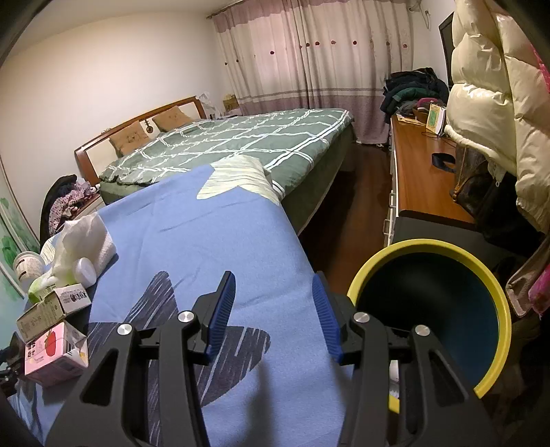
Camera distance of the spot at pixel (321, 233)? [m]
About 1.456 meters from the camera.
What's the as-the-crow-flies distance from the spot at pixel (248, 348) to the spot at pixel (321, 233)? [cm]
The distance is about 136.8 centimeters.
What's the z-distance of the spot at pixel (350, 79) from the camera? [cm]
Around 208.0 centimeters.
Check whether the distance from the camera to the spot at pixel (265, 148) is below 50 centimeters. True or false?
False.
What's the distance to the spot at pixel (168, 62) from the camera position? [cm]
The spot at pixel (168, 62) sits about 199.1 centimeters away.
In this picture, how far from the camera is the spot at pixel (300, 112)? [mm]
It's roughly 1816 millimeters from the lens.
